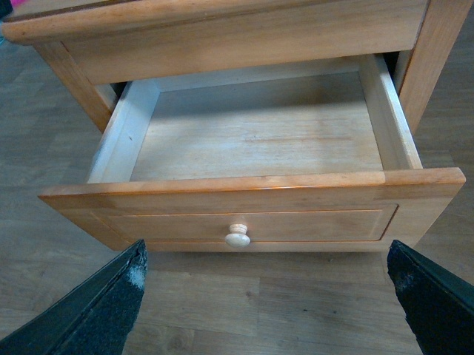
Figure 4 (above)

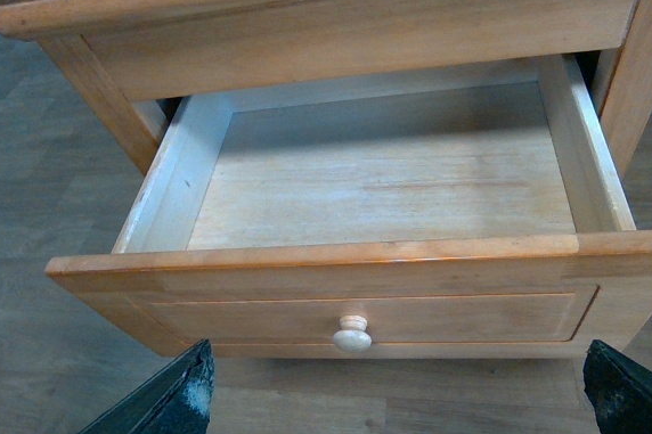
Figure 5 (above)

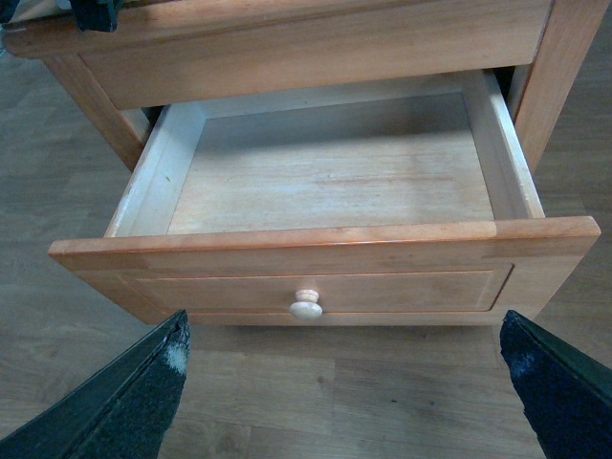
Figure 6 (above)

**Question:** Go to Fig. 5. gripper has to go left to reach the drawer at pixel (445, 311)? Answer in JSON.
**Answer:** {"answer": false}

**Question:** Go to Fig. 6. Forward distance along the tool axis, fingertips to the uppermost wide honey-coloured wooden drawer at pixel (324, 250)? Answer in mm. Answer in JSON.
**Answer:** {"answer_mm": 128}

